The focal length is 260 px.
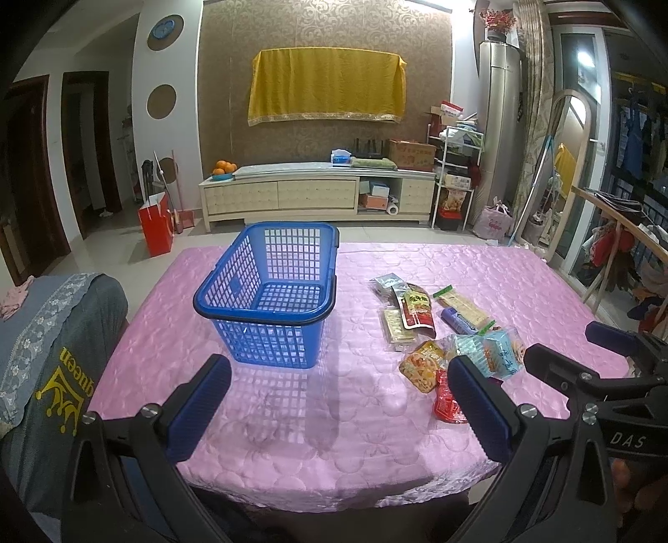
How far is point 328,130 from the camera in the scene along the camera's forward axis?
173.9 cm

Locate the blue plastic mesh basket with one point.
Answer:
[267,293]

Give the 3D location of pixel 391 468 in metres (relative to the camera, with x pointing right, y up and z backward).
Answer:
(0.064, -0.222, -0.238)

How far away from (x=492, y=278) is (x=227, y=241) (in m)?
1.57

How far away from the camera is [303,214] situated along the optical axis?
1775 millimetres

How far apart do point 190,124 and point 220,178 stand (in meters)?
0.64

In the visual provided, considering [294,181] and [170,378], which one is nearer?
[170,378]

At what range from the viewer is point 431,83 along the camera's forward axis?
59.94 inches

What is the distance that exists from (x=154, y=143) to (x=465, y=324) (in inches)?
95.58

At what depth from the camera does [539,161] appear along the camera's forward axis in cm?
139.1

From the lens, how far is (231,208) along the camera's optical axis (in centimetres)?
167.4

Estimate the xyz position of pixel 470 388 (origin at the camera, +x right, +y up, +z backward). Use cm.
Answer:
(5.0, -4.0, -8.1)

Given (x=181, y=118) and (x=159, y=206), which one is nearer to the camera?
(x=159, y=206)

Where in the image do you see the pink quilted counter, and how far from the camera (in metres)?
[376,418], 0.297 metres

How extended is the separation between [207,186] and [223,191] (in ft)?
0.42

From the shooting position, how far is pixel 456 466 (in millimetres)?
230

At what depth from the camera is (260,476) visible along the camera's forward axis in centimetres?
22.2

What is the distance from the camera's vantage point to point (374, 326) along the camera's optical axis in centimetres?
44.0

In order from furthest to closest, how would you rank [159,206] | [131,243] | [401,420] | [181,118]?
[131,243] → [181,118] → [159,206] → [401,420]
